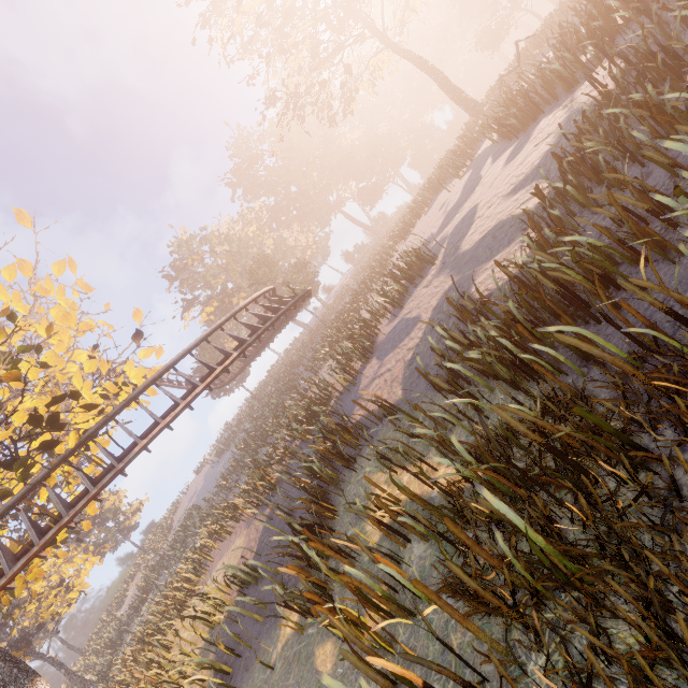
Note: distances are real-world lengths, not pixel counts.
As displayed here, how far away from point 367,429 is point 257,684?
18.8ft

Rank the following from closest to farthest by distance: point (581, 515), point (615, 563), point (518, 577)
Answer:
point (615, 563) → point (581, 515) → point (518, 577)

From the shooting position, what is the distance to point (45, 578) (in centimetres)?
2536

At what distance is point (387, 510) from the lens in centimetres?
503

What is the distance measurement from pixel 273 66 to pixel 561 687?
37637 millimetres

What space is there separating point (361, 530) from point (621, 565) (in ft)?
17.8

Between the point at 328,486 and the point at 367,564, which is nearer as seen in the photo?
the point at 367,564

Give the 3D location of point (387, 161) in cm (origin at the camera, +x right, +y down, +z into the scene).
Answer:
(713, -2983, 5631)

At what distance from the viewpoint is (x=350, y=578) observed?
3947 mm

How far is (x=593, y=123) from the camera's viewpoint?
8430mm

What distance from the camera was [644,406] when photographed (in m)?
2.99

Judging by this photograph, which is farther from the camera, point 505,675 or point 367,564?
point 367,564

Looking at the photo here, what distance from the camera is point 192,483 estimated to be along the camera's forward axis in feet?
188

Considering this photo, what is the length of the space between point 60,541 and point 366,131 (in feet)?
271

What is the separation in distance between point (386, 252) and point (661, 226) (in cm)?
2456

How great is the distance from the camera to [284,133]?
192ft

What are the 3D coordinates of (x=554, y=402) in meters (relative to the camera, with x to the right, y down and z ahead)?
(2.78, 0.78, 4.55)

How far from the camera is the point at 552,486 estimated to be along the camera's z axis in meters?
3.74

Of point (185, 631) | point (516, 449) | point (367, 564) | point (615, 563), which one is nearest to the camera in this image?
point (615, 563)

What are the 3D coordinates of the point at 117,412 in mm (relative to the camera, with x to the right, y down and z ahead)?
(-8104, 2445, 12320)

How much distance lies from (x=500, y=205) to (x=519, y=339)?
699 centimetres

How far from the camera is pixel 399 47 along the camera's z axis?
80.7ft

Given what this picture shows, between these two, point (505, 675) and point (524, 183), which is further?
point (524, 183)
